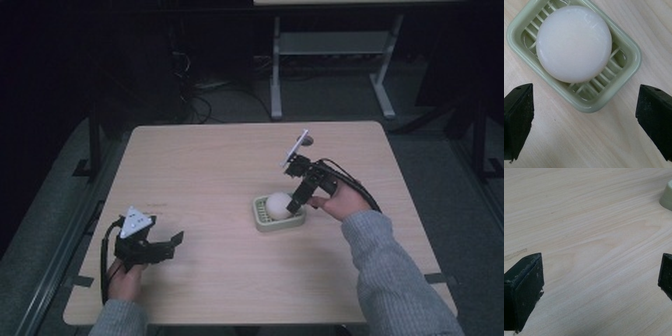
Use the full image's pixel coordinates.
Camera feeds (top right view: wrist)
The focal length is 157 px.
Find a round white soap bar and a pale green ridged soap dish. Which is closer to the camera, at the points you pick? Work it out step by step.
Round white soap bar: at (574, 41), depth ≈ 12.7 cm
Pale green ridged soap dish: at (626, 66), depth ≈ 15.1 cm
Depths: 12.7 < 15.1
Closer: round white soap bar
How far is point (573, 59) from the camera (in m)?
0.128
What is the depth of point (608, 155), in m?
0.184
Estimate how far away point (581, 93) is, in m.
0.165
